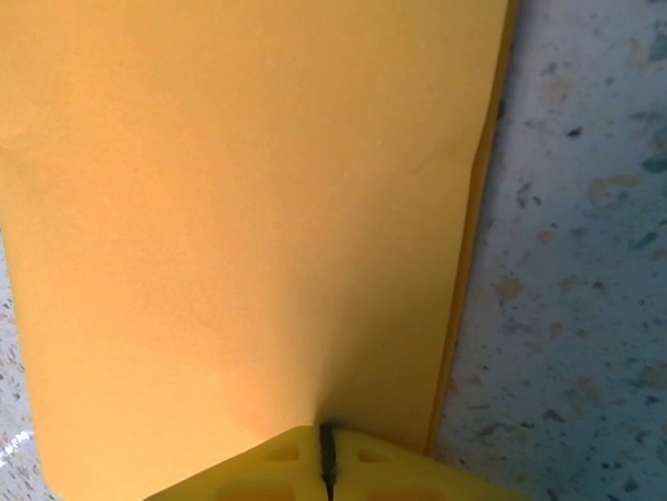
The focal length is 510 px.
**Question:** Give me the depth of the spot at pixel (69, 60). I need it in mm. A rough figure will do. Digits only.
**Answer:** 87

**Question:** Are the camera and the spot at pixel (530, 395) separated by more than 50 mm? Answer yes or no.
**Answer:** yes

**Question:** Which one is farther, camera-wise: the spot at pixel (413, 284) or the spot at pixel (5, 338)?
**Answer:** spot at pixel (5, 338)

